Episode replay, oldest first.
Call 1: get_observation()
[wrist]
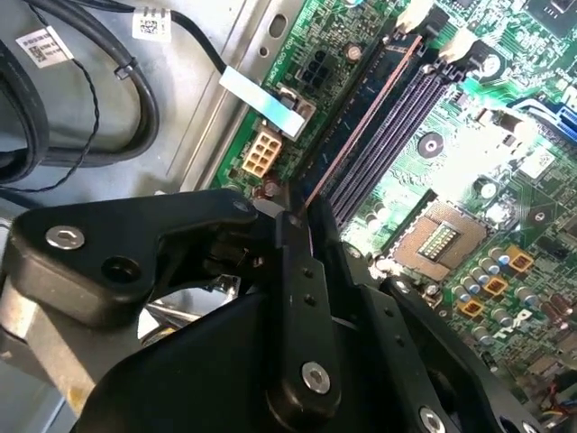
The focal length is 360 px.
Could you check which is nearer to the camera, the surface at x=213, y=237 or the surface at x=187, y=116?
The surface at x=213, y=237.
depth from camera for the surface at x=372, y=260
19.1 centimetres.
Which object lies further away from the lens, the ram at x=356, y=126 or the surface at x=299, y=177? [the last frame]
The surface at x=299, y=177.
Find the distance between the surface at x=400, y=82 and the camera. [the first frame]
14.7 centimetres.
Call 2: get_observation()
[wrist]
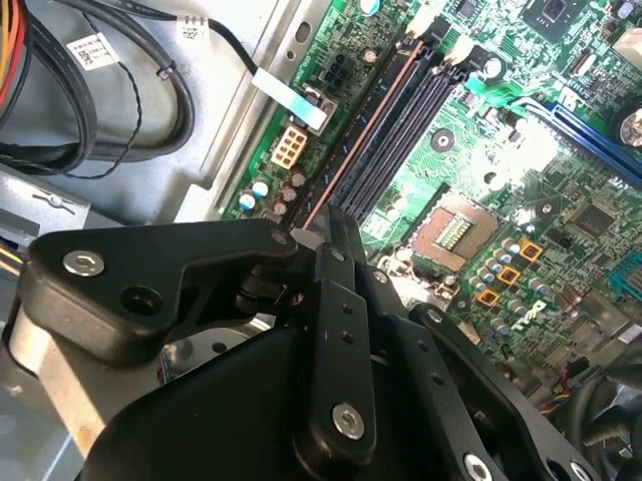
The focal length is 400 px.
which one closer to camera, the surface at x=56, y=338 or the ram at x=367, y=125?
The surface at x=56, y=338.
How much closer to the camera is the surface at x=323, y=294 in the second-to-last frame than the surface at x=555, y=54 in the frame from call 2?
9.7 centimetres.
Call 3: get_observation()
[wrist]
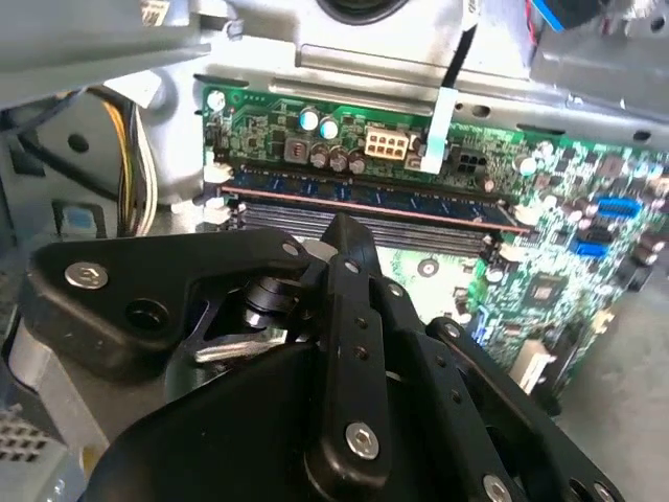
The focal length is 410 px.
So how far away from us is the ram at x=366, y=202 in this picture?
17.9 centimetres.
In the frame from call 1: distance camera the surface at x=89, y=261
6.6 centimetres.
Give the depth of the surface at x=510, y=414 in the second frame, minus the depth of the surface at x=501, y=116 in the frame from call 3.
-11.4 centimetres.
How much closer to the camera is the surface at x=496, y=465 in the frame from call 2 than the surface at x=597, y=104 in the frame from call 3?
8.6 centimetres.
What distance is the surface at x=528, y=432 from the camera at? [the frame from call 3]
8.9 centimetres.
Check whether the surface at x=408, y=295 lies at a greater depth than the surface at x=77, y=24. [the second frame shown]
Yes.
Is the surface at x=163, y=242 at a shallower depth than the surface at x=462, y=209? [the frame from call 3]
Yes.
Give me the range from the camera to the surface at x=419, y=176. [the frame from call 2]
21.0 centimetres.
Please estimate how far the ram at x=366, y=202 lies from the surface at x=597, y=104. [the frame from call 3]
9.5 centimetres.
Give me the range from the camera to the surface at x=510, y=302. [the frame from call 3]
24.6 centimetres.
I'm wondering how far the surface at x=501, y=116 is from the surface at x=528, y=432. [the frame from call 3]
16.0 centimetres.
